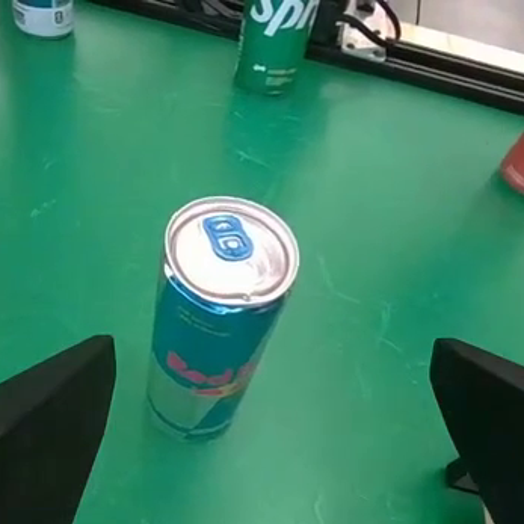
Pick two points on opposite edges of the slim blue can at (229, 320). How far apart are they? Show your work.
True span ≈ 4.8 cm
Edges: (155, 310), (273, 326)
Span in the image = √((273 − 155)² + (326 − 310)²) = 119 px
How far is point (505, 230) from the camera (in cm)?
43.1
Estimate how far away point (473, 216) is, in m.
0.435
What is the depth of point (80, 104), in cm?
43.8
